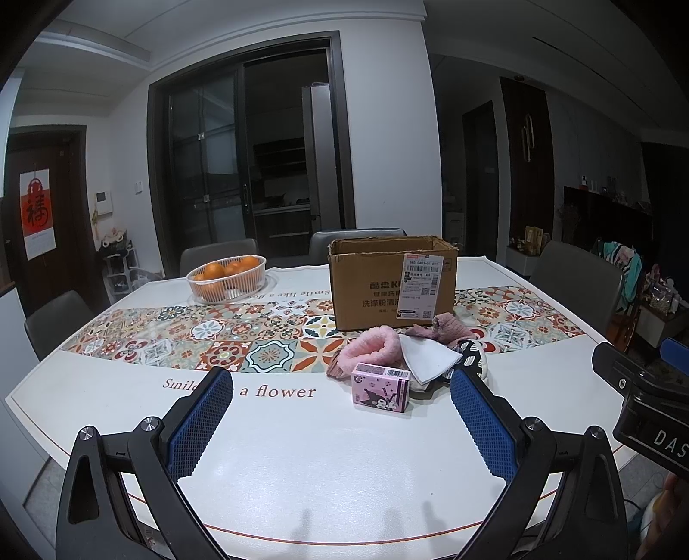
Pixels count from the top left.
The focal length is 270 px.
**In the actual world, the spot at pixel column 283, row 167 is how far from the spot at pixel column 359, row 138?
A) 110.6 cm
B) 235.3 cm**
B)

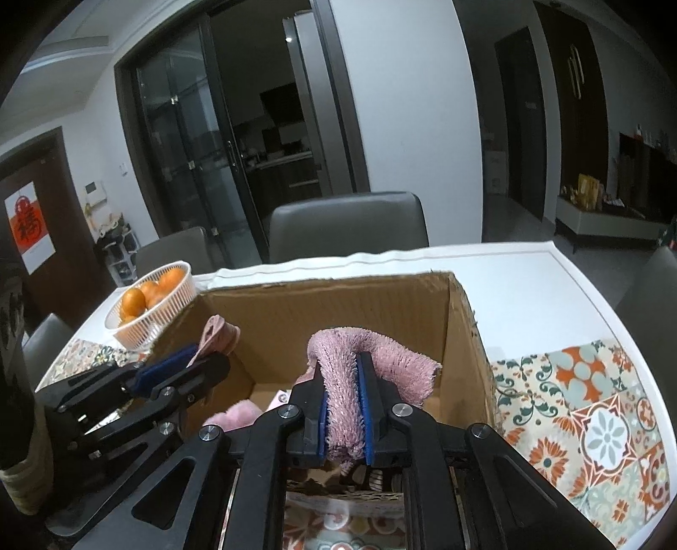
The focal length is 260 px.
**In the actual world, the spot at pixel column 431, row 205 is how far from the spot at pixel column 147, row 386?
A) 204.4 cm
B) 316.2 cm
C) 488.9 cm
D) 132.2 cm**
D)

